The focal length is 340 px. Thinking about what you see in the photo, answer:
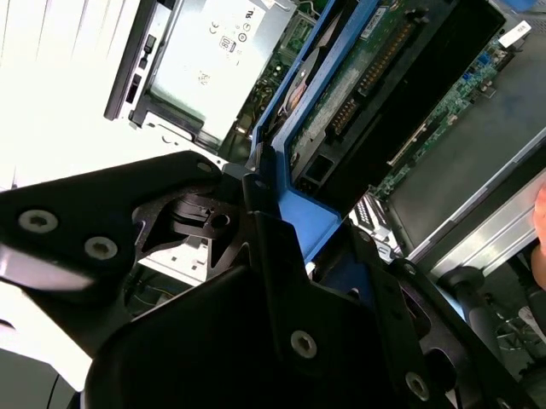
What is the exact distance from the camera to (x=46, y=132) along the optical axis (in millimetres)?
488

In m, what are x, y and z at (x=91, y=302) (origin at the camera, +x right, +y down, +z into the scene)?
(-0.036, 0.020, 0.067)

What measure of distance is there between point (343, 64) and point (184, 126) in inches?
7.43

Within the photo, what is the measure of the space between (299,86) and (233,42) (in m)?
0.109

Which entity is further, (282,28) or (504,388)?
(282,28)

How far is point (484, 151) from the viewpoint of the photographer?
352mm

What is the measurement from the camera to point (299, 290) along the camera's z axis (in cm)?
8.0

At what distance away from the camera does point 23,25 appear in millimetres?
414

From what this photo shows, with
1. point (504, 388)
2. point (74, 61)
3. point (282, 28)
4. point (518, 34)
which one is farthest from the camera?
point (74, 61)

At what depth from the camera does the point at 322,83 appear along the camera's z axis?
14.5 centimetres

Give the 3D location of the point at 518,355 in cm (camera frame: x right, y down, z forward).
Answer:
(129.1, 80.2, 174.8)

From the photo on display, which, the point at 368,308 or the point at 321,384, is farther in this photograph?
the point at 368,308

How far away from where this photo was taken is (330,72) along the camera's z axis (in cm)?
14.3

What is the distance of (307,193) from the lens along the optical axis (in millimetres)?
134

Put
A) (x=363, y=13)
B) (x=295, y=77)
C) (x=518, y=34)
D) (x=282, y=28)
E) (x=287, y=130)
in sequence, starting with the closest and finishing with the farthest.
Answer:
(x=363, y=13) < (x=287, y=130) < (x=295, y=77) < (x=282, y=28) < (x=518, y=34)

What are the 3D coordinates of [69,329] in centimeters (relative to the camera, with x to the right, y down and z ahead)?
(-3.8, 2.4, 6.3)

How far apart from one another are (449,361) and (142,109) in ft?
0.923

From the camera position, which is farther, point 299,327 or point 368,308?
point 368,308

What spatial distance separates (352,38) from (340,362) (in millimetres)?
122

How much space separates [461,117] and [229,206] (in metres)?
0.425

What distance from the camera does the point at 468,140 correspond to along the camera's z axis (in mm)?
393

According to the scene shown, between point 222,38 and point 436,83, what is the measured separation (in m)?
0.204

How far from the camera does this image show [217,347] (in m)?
0.065
